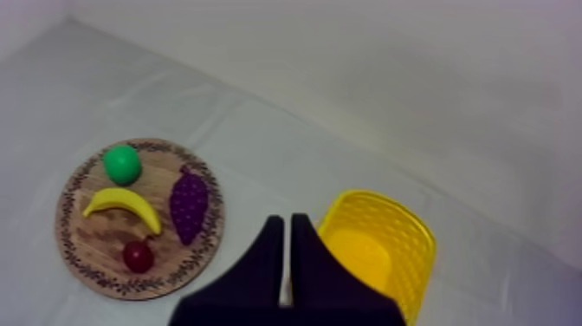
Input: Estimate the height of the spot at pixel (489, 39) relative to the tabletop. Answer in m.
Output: The spot at pixel (489, 39) is 0.321 m above the tabletop.
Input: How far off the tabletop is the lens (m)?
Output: The camera is 0.513 m above the tabletop.
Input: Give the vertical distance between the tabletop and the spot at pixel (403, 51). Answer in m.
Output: Measured up from the tabletop, the spot at pixel (403, 51) is at 0.224 m.
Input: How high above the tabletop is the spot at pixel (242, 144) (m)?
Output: The spot at pixel (242, 144) is 0.000 m above the tabletop.
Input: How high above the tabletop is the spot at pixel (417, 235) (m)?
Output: Relative to the tabletop, the height of the spot at pixel (417, 235) is 0.078 m.
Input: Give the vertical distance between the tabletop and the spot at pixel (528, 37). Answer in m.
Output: Measured up from the tabletop, the spot at pixel (528, 37) is at 0.363 m.
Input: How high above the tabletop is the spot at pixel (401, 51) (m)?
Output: Measured up from the tabletop, the spot at pixel (401, 51) is at 0.222 m.
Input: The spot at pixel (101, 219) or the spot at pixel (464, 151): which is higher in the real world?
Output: The one that's higher is the spot at pixel (464, 151).
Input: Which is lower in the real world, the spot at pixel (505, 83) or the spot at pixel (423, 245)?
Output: The one that's lower is the spot at pixel (423, 245).
